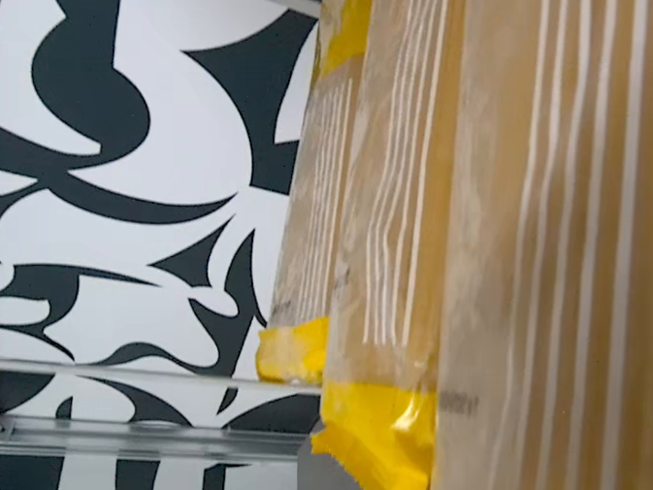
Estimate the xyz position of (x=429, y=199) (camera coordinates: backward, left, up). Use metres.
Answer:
(-0.164, -0.027, 0.011)

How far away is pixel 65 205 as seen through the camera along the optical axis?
0.63 metres

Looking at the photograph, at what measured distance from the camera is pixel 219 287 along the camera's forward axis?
72.7cm

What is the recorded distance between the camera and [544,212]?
10.4 centimetres

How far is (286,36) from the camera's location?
0.49m

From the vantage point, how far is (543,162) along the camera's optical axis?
0.11 m

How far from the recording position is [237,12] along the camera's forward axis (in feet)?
1.57

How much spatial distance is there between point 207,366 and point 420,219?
71.2 centimetres

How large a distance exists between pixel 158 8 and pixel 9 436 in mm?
629

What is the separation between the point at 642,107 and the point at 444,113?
7.9cm

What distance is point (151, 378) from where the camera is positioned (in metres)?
0.85

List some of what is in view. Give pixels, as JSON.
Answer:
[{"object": "outermost yellow packet", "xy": [576, 360]}]

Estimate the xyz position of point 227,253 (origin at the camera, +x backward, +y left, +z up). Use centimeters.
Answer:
(-68.6, 8.9, -0.8)

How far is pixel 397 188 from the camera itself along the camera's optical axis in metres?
0.18
